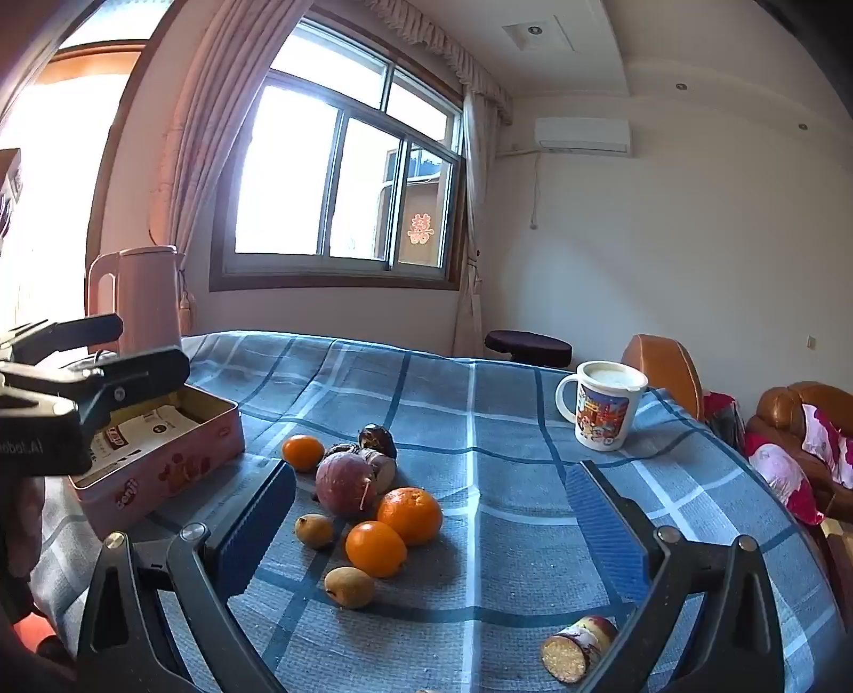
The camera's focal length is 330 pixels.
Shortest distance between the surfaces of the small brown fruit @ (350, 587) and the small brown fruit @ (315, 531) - 4 centimeters
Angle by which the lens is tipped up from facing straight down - 77 degrees
